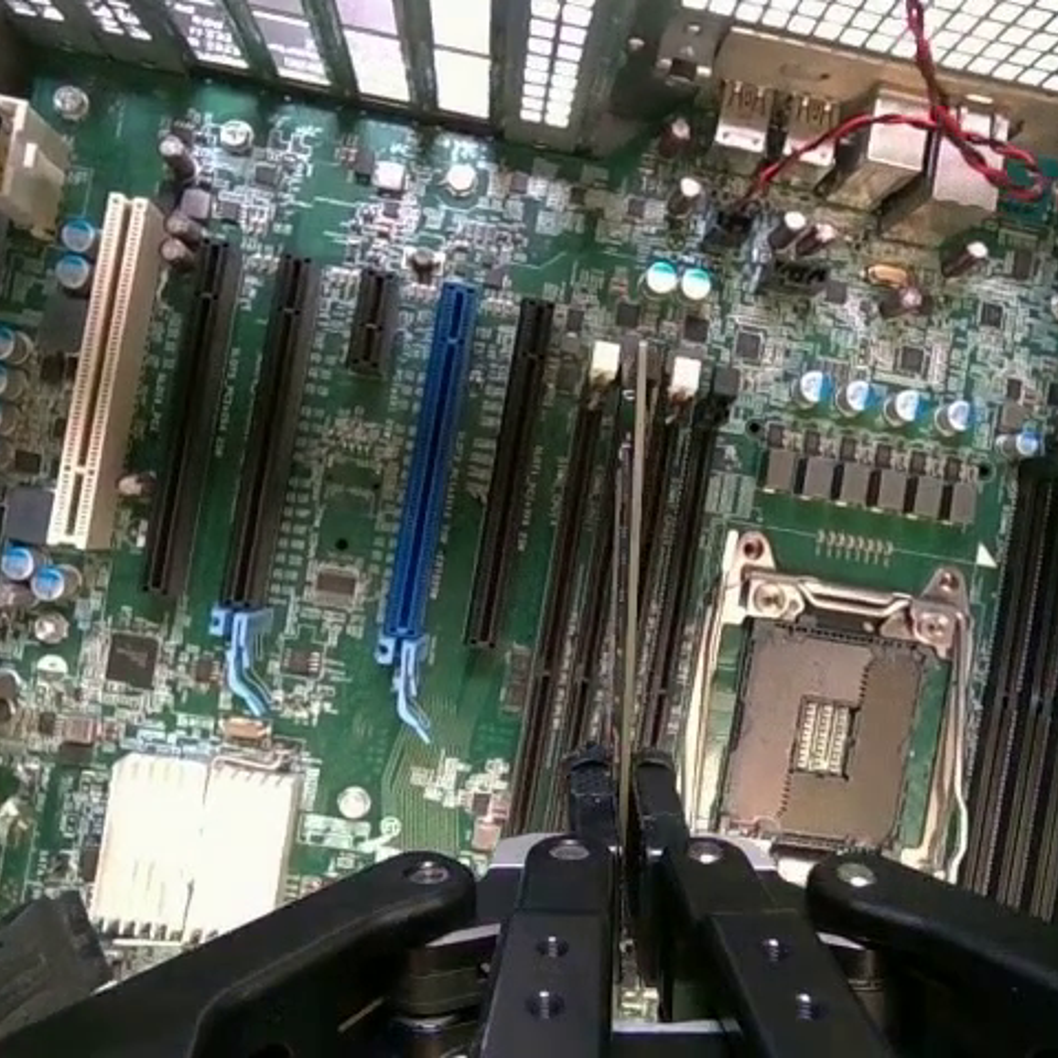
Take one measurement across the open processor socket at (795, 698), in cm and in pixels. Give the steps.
Actual size ≈ 7.5 cm
Edges: (696, 686), (965, 719)
Size in the image = √((965 - 696)² + (719 - 686)²) = 271 px
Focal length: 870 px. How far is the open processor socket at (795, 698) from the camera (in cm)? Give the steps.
Depth = focal length · actual size / size in the image = 870 · 7.5 / 271 = 24.1 cm
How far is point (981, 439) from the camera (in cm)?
23.9
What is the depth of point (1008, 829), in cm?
23.5
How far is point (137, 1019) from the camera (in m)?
0.074
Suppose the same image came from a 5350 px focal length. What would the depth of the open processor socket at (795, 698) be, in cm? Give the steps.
Depth = focal length · actual size / size in the image = 5350 · 7.5 / 271 = 148.1 cm
